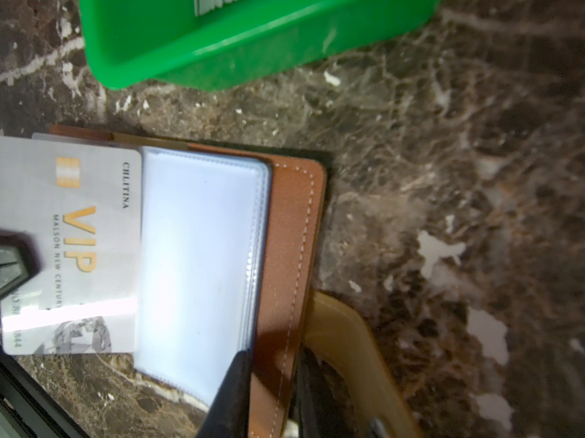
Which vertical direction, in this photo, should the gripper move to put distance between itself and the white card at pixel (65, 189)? down
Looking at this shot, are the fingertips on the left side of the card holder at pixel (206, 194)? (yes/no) no
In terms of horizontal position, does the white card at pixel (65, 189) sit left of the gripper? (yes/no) yes
